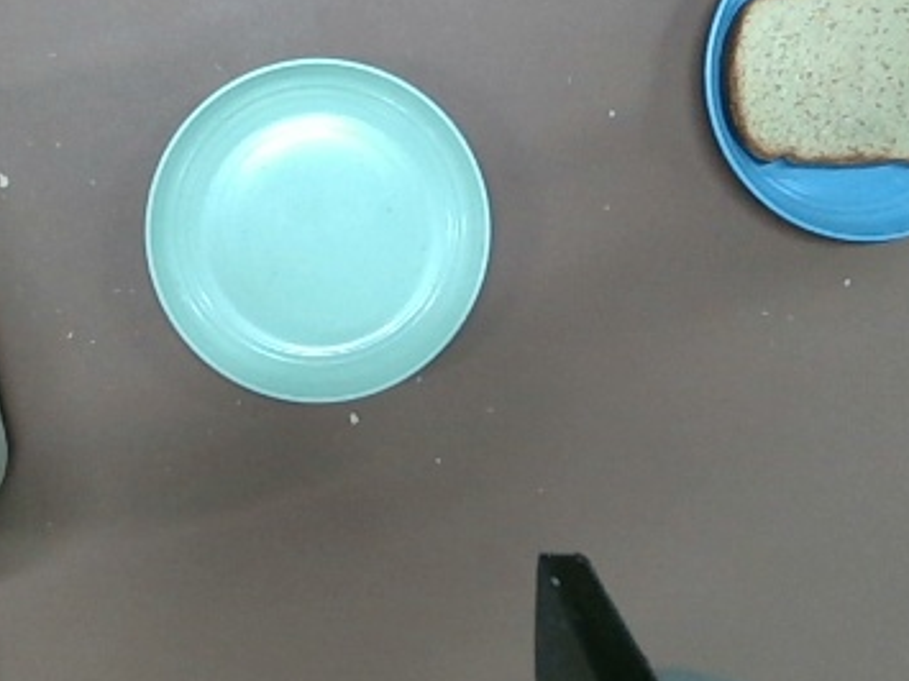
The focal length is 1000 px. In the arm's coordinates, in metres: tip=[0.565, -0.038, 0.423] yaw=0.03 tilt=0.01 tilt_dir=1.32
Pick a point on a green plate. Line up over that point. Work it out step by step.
Green plate: at (316, 229)
Spot straight below the gripper: (292, 250)
Offset right in the image ≈ 0.014 m
Offset up in the image ≈ 0.013 m
Image right, in the arm's axes = (cos(yaw), sin(yaw)) = (cos(0.03), sin(0.03)) = (1.000, 0.030)
Image up, in the arm's axes = (-sin(yaw), cos(yaw)) = (-0.030, 1.000)
Move = offset right × image right + offset up × image up = 0.014 × (1.000, 0.030) + 0.013 × (-0.030, 1.000) = (0.014, 0.013) m
Goal = tip + move = (0.565, -0.038) + (0.014, 0.013) = (0.579, -0.025) m
Distance to move = √(0.014² + 0.013²) = 0.019 m
Lined up to begin with (within 0.02 m)? 0.019 < 0.02, so yes
